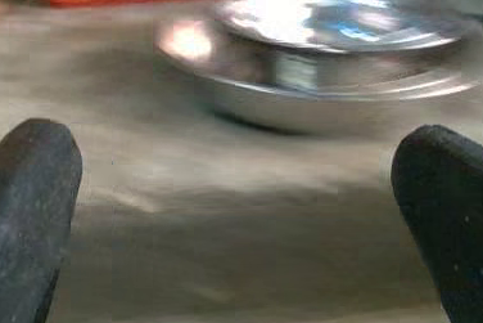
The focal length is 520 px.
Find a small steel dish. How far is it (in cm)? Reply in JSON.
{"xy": [329, 32], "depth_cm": 37.0}
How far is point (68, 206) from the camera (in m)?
0.09
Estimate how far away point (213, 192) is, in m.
0.24
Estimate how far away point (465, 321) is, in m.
0.08
